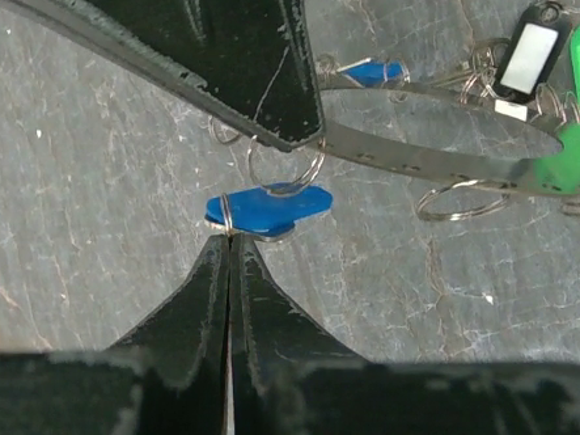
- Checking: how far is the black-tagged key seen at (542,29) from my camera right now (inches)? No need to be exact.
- The black-tagged key seen at (542,29) appears at a camera distance of 10 in.
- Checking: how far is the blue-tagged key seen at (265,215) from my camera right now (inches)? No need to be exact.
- The blue-tagged key seen at (265,215) appears at a camera distance of 6 in.
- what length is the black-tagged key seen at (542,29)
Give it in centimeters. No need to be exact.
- The overall length of the black-tagged key seen at (542,29) works out to 5 cm.
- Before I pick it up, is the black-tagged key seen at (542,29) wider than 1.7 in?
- no
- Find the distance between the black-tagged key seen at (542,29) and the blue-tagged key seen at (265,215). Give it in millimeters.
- The distance of the black-tagged key seen at (542,29) from the blue-tagged key seen at (265,215) is about 175 mm.
